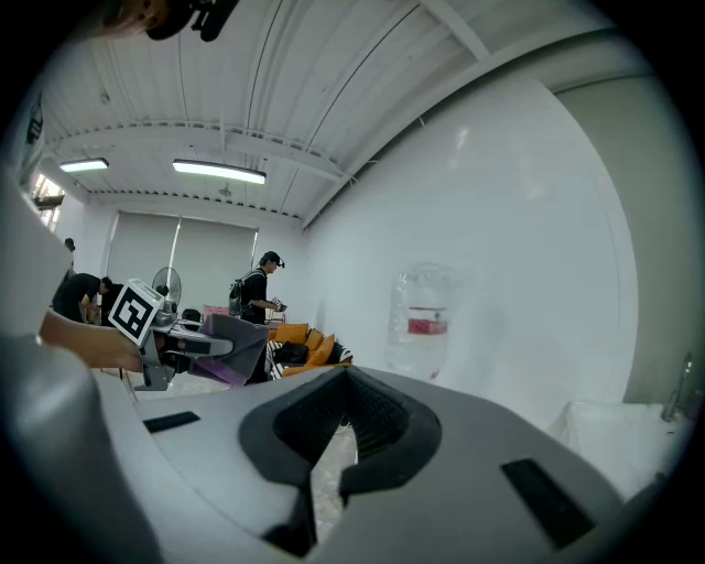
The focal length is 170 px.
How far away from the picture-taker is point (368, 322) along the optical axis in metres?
1.45

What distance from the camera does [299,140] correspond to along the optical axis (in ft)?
4.79

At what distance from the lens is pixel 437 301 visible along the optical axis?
0.57 metres

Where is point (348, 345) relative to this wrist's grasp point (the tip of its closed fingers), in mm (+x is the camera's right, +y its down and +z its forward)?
(-12, 584, 1554)

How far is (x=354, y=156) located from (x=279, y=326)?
2.71m

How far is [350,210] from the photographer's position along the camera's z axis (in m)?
1.96

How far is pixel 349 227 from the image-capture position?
193.2cm

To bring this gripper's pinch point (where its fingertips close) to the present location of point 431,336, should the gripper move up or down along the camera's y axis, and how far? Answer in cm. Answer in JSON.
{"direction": "down", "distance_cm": 14.1}

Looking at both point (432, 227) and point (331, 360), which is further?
point (331, 360)

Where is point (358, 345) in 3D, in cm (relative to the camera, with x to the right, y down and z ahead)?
(7.7, 58.5, 152.6)

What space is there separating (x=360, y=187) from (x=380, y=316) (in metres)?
1.51

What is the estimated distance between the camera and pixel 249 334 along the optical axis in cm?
25.4

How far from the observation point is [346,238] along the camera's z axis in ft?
6.42

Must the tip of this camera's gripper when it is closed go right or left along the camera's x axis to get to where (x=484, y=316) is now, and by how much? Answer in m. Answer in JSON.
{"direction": "right", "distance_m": 0.651}

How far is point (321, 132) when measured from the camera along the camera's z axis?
137.1cm

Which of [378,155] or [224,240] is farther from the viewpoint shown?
[224,240]

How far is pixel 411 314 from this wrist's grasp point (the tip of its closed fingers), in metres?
0.54

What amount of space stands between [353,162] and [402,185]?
2.802ft

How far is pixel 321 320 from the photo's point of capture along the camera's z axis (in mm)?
2322

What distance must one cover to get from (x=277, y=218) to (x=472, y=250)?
3521 mm

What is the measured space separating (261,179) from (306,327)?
2.18 m

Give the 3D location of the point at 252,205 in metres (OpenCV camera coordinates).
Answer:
(-1.954, -1.575, 2.862)

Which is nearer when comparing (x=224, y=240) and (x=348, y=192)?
(x=348, y=192)

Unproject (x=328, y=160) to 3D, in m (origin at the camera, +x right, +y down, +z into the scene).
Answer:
(-0.265, -1.515, 1.746)

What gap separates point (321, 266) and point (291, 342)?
1261mm

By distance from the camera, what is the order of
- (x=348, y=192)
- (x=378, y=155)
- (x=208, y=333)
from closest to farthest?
1. (x=208, y=333)
2. (x=378, y=155)
3. (x=348, y=192)

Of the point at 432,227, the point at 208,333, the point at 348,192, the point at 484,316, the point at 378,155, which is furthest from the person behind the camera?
the point at 348,192
